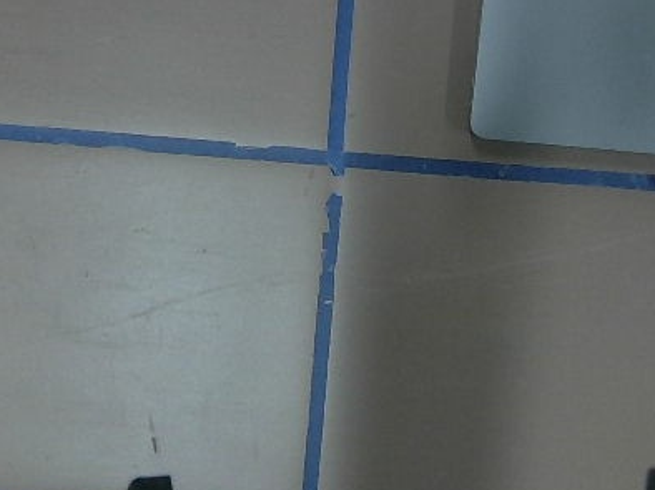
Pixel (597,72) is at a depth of 45.9 centimeters.
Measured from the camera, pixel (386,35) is 46.7 centimeters away.
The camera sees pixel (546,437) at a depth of 50.4 centimeters.
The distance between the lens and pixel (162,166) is 48.2 centimeters.
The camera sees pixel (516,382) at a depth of 49.9 centimeters.
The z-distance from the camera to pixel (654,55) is 45.7 centimeters.
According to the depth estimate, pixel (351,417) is 50.5 centimeters from the camera.
